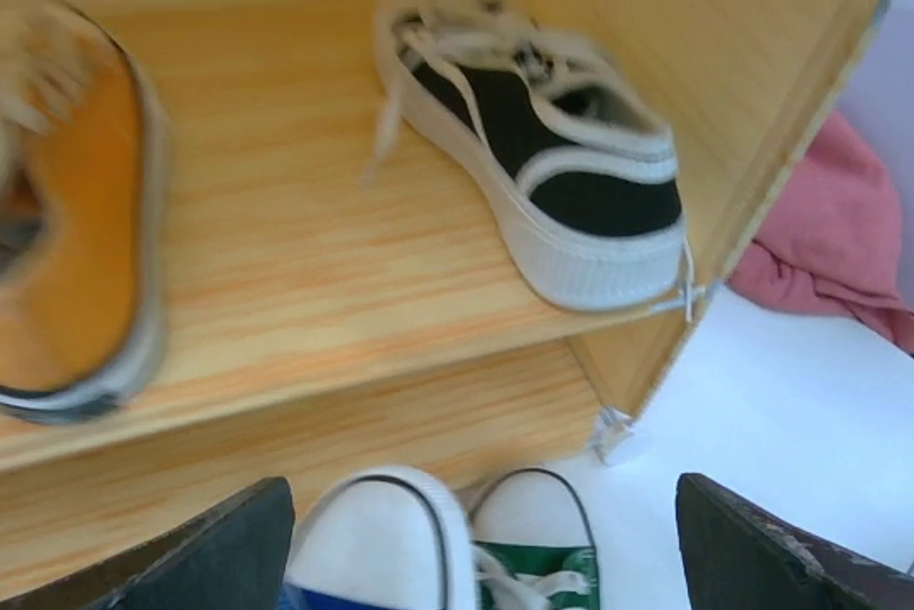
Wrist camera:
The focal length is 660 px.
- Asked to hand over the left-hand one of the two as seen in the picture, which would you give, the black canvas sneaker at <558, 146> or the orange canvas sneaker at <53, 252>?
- The orange canvas sneaker
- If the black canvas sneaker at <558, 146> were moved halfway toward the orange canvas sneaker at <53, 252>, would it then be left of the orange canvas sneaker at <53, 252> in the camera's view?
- No
